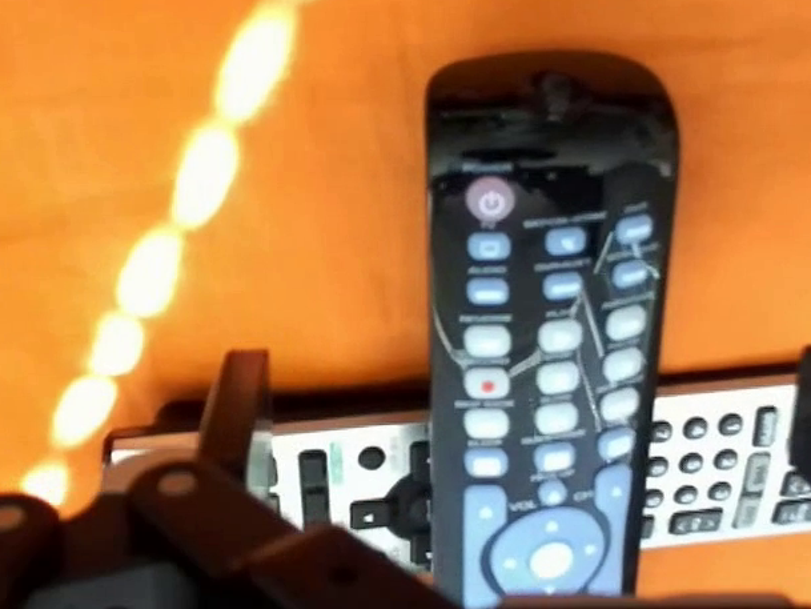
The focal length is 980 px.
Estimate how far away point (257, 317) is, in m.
0.227
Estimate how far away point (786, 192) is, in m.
0.212
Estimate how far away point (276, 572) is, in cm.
9.1
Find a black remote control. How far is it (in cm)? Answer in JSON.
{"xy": [551, 131], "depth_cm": 17.6}
